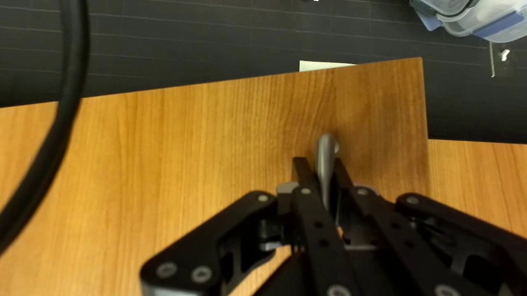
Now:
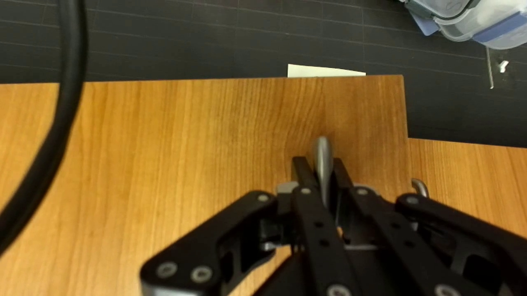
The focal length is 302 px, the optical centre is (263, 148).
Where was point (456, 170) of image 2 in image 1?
[447, 165]
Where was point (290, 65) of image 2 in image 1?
[301, 62]
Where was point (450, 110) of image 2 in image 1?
[452, 99]
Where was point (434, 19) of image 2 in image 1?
[437, 16]
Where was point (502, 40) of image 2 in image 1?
[501, 35]
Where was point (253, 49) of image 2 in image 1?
[266, 48]
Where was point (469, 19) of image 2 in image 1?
[470, 17]
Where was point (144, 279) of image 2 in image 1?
on the gripper
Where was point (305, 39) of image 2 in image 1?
[314, 36]
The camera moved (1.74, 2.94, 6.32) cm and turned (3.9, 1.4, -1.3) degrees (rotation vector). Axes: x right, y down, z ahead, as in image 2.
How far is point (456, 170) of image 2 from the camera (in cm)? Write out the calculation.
In image 1: (447, 165)
Lens distortion: small
Without the rotation = (447, 165) rotated by (-3.9, -1.4, 1.3) degrees = (438, 189)
Disparity in y = 189 - 170 = 19 px
Pixels from centre = 189 - 148 = 41 px
Depth = (focal length * move down - pixels from centre * move ahead) / disparity = (302 * 2.94 - 41 * 6.32) / 19 = (887.88 - 259.12) / 19 = 628.76 / 19 = 33.1 cm
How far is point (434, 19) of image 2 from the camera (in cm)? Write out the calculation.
In image 1: (437, 16)
Lens distortion: small
Without the rotation = (437, 16) rotated by (-3.9, -1.4, 1.3) degrees = (426, 45)
Disparity in y = 45 - 19 = 26 px
Pixels from centre = 45 - 148 = -103 px
Depth = (focal length * move down - pixels from centre * move ahead) / disparity = (302 * 2.94 - (-103) * 6.32) / 26 = (887.88 - (-650.96)) / 26 = 1538.84 / 26 = 59.2 cm
